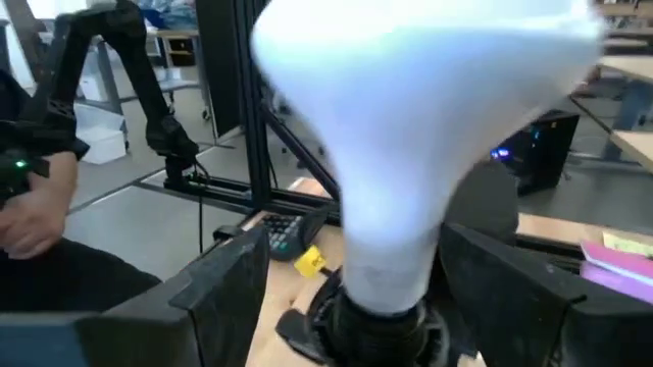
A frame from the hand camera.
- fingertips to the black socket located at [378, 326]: 4.1 centimeters
